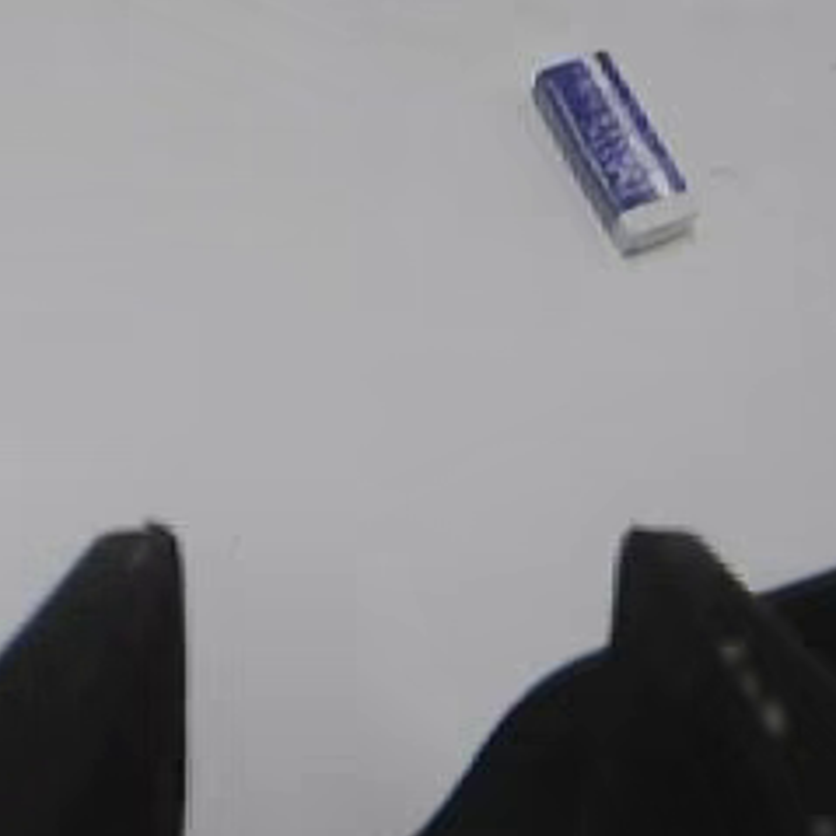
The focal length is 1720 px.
Q: Set the gripper width for the blue-and-white eraser seen at <641, 194>: how wide is it? (in centimetres) A rough figure will do.
A: approx. 2 cm
Q: Give me the longest visible dimension of the blue-and-white eraser seen at <641, 194>. (in centimetres) A rough figure will do.
A: approx. 5 cm
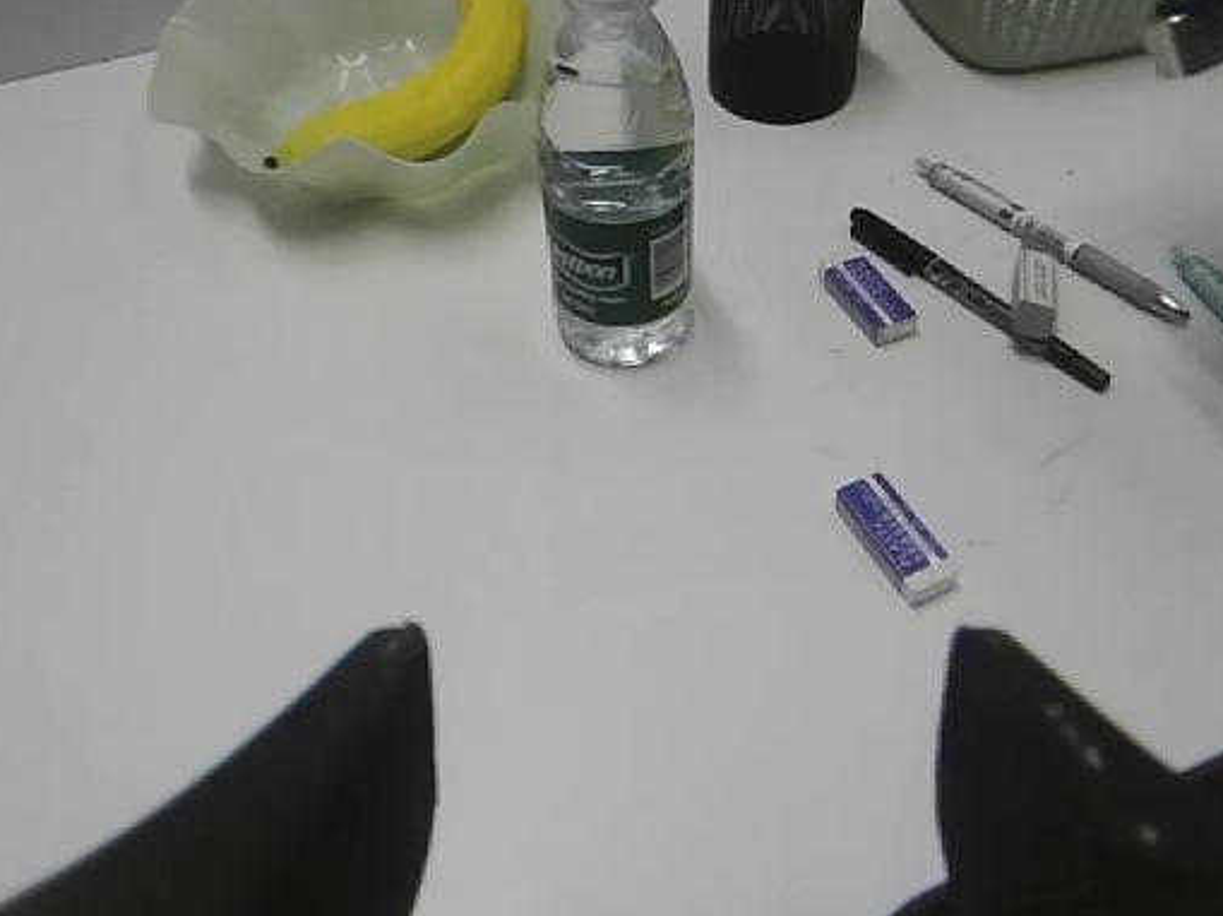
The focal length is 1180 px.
Q: Set the gripper width for the eraser seen at <887, 527>: how wide is it? (in centimetres) A rough figure will do.
A: approx. 2 cm
Q: Give me the longest visible dimension of the eraser seen at <887, 527>. (in centimetres) A rough figure will do.
A: approx. 5 cm
